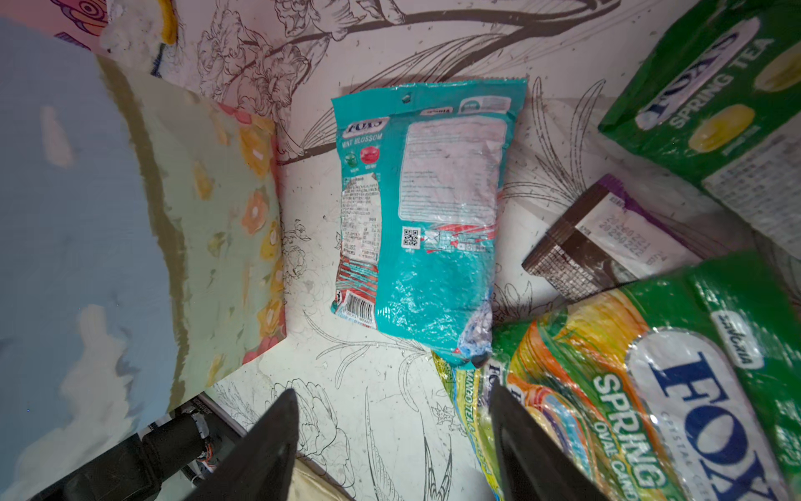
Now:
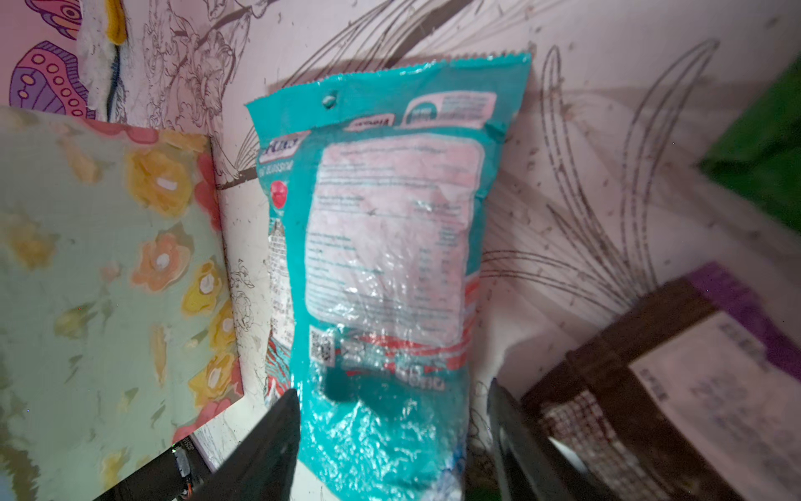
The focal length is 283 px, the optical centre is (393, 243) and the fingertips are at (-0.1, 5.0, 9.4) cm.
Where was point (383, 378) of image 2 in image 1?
[450, 250]
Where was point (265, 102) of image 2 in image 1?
[349, 98]
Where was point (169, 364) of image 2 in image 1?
[249, 295]
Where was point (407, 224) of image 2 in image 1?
[469, 161]
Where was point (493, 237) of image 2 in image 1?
[506, 175]
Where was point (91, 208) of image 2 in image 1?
[226, 164]
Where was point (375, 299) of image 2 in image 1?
[448, 203]
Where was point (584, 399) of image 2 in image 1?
[555, 249]
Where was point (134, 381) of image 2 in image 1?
[233, 301]
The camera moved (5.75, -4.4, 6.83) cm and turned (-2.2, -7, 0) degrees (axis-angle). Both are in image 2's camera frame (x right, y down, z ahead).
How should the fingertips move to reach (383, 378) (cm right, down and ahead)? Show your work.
In image 1: (450, 250)
Lens distortion: small
Corrected for the turn = (450, 250) rotated by (2.2, 7, 0) degrees = (487, 239)
Shift in y = 239 - 378 = -139 px
Pixels from centre = 239 - 243 = -4 px
Depth = (focal length * move down - pixels from centre * move ahead) / shift = (283 * (-4.4) - (-4) * 6.83) / (-139) = (-1245.2 - (-27.32)) / (-139) = -1217.88 / (-139) = 8.8 cm
Right of the camera ~ -0.3 cm
Down from the camera ~ 3.9 cm
Offset = (right, down, depth) - fingertips = (-0.3, 3.9, 8.8) - (-0.1, 5.0, 9.4) = (-0.2, -1.1, -0.6) cm
If I closed now, would that point be between the fingertips? maybe
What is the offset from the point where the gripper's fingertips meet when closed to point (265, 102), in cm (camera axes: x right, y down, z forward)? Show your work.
In image 1: (349, 98)
Lens distortion: small
Corrected for the turn = (349, 98) rotated by (2.2, 7, 0) degrees = (383, 86)
Shift in x = 383 - 265 = 118 px
Pixels from centre = 383 - 393 = -10 px
Depth = (focal length * move right - pixels from centre * move ahead) / shift = (283 * 5.75 - (-10) * 6.83) / 118 = (1627.25 - (-68.3)) / 118 = 1695.55 / 118 = 14.4 cm
Right of the camera ~ -6.5 cm
Down from the camera ~ -6.7 cm
Offset = (right, down, depth) - fingertips = (-6.5, -6.7, 14.4) - (-0.1, 5.0, 9.4) = (-6.4, -11.7, 5.0) cm
If I closed now, would that point be between the fingertips? no
